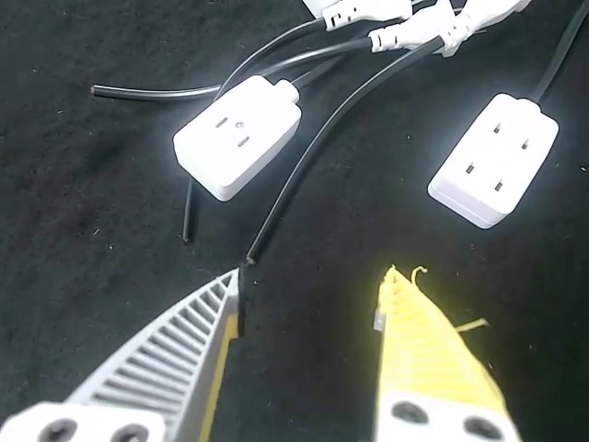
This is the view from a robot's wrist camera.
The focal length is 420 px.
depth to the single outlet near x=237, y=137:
0.164 metres
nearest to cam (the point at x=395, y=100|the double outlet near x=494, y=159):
the double outlet near x=494, y=159
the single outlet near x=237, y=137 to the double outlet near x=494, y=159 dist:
0.097 metres
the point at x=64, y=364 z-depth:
0.166 metres
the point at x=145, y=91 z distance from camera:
0.194 metres
